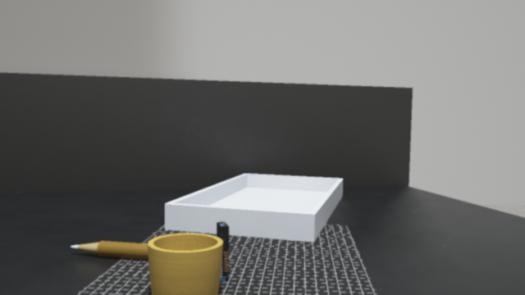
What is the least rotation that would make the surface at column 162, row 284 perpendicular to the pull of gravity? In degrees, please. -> 84°
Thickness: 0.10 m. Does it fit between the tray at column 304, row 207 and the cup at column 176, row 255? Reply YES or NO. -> YES
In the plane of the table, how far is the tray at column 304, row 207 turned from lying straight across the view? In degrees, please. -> 75°
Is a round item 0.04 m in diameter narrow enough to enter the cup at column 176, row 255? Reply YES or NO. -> YES
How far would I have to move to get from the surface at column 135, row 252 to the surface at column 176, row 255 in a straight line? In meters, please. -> 0.15 m
